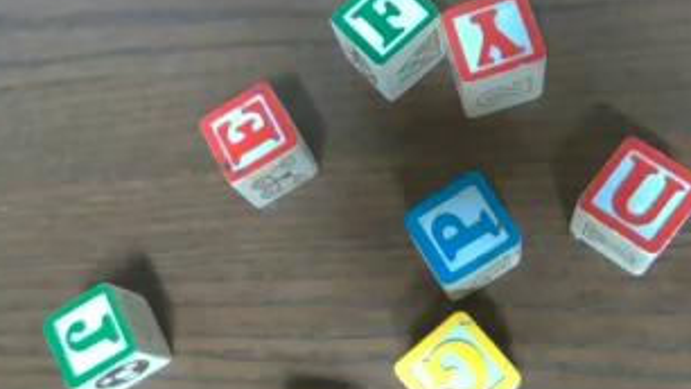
The yellow cube near (459, 374) is at a depth of 23.3 centimetres.
In the real scene, the blue-edged cube near (464, 231) and the yellow cube near (459, 374) are separated by 4.7 centimetres, point to point.
Side to side, the width of the blue-edged cube near (464, 231) is about 3.0 centimetres.
The camera is separated from the blue-edged cube near (464, 231) by 24.2 centimetres.
